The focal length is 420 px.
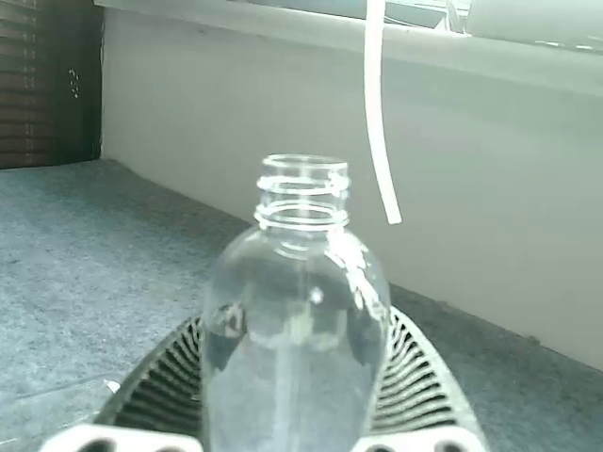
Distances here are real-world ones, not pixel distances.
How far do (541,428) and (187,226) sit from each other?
432 millimetres

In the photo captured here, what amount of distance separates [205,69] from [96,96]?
0.23 meters

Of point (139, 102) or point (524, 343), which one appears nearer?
point (524, 343)

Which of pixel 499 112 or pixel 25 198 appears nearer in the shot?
pixel 499 112

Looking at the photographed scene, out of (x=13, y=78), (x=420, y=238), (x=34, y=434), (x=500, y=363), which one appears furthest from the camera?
(x=13, y=78)

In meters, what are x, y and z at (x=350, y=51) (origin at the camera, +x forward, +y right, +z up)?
(0.468, 0.043, 0.193)

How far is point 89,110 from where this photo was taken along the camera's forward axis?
2.264 feet

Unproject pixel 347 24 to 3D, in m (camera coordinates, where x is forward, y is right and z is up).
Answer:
(0.445, 0.037, 0.211)

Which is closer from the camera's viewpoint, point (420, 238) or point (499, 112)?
point (499, 112)

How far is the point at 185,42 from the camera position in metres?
0.59

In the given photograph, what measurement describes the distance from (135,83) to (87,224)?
0.27 meters

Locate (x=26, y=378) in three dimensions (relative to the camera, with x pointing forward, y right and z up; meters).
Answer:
(0.276, -0.185, -0.098)

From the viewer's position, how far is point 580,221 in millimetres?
398

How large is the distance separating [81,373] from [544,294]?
0.41 m

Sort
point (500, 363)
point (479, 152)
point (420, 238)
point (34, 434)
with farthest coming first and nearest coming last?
point (420, 238) > point (479, 152) > point (500, 363) > point (34, 434)

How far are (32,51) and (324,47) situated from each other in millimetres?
426

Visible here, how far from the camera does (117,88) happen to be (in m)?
0.69

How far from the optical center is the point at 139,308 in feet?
1.20

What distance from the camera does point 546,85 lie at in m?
0.37

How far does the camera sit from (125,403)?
0.08m

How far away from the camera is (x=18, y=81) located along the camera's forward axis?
0.60 metres

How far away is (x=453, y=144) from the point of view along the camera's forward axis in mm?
441

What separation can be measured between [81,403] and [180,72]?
0.48 m
